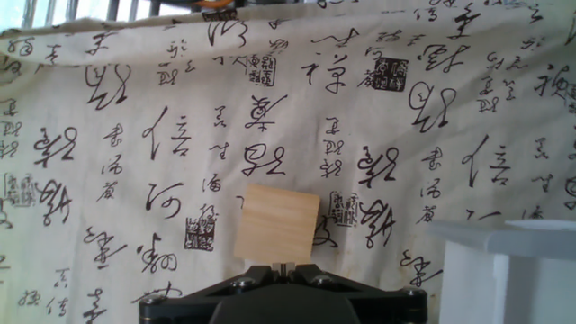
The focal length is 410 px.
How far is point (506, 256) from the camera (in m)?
0.19
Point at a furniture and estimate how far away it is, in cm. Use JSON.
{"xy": [508, 265], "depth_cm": 19.1}
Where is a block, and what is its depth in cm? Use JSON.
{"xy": [276, 224], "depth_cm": 32.1}
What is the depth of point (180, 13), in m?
0.39
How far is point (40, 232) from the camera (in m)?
0.37
